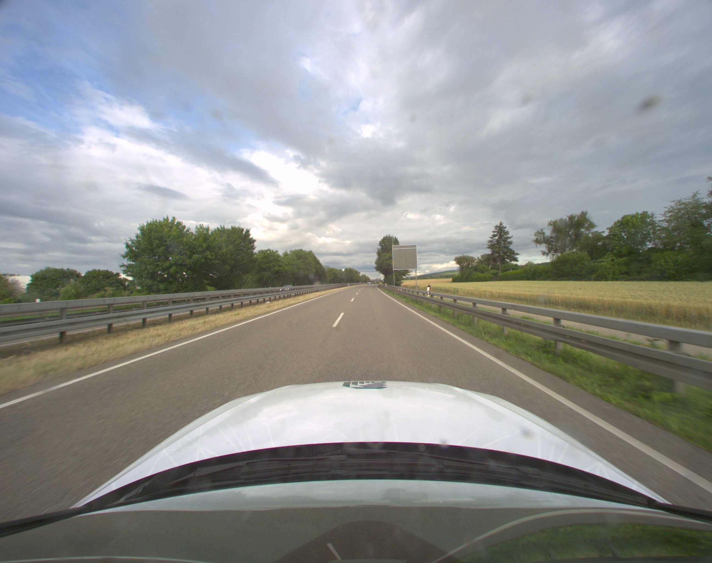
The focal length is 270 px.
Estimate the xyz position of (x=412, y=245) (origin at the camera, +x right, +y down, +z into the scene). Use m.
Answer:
(7.67, -5.02, 39.58)

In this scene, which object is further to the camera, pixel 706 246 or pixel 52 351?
pixel 706 246

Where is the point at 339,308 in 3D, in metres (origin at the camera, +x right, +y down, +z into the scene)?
(-1.25, 1.62, 15.56)

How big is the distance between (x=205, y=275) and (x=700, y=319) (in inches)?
1705

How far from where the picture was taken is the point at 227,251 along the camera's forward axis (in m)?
35.1

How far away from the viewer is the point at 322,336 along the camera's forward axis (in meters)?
7.43

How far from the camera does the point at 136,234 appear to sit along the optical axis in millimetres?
29947

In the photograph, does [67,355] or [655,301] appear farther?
[655,301]

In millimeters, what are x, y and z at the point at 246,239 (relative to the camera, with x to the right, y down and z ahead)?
(-18142, -6288, 42336)

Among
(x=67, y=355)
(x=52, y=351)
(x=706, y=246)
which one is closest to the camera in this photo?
(x=67, y=355)

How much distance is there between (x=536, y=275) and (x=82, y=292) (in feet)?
385

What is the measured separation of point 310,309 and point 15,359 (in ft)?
33.0

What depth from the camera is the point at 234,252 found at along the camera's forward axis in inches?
1506

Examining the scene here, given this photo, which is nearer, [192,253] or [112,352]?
[112,352]

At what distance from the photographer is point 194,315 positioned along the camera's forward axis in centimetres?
1334

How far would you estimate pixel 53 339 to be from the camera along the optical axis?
7.75 meters

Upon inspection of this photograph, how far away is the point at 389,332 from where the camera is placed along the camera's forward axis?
7.81 meters

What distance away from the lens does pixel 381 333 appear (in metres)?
7.80

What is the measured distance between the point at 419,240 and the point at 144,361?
36928 millimetres

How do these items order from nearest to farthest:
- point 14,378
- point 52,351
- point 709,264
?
1. point 14,378
2. point 52,351
3. point 709,264

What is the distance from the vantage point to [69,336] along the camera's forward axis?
8.33m

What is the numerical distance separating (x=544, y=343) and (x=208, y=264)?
33911mm

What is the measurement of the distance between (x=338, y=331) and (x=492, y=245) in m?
72.0
